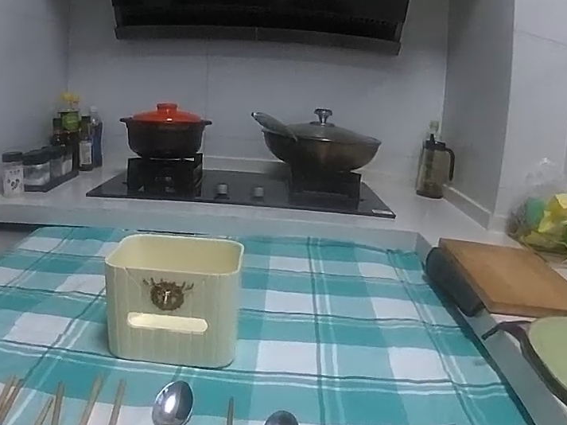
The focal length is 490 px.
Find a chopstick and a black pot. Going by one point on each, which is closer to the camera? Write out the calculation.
Chopstick: at (117, 401), depth ≈ 51.7 cm
Black pot: at (166, 132), depth ≈ 122.7 cm
Comparison: 51.7 < 122.7
Closer to the camera: chopstick
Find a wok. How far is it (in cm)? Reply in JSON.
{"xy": [320, 146], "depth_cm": 114.2}
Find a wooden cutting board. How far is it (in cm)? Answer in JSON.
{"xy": [510, 279], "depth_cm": 70.0}
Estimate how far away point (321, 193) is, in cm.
125.7
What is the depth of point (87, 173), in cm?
146.2
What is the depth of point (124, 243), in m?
0.64
